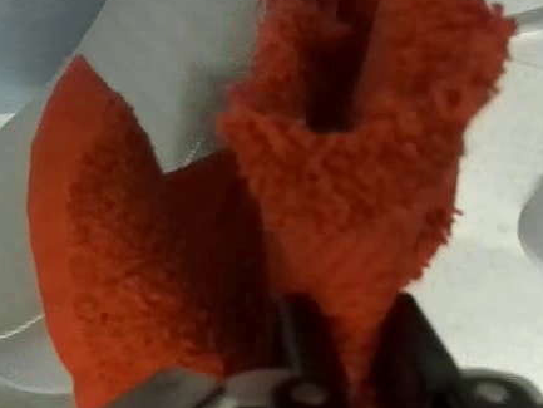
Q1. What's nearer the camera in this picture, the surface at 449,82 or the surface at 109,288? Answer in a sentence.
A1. Of the surface at 449,82 and the surface at 109,288, the lower depth value goes to the surface at 449,82.

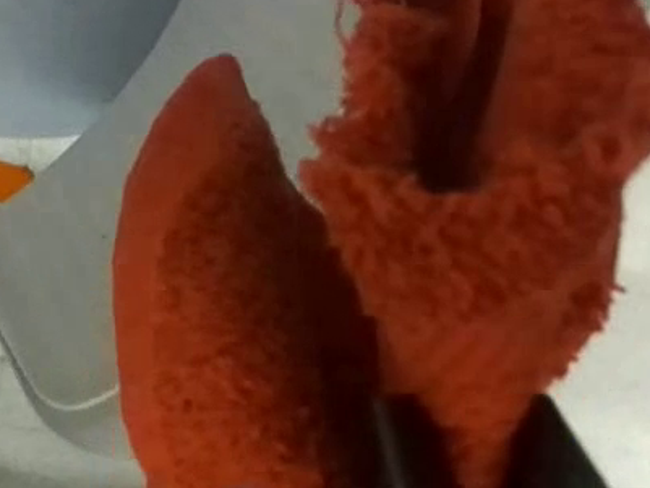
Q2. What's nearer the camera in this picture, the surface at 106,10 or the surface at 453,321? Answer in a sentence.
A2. Of the surface at 106,10 and the surface at 453,321, the lower depth value goes to the surface at 453,321.

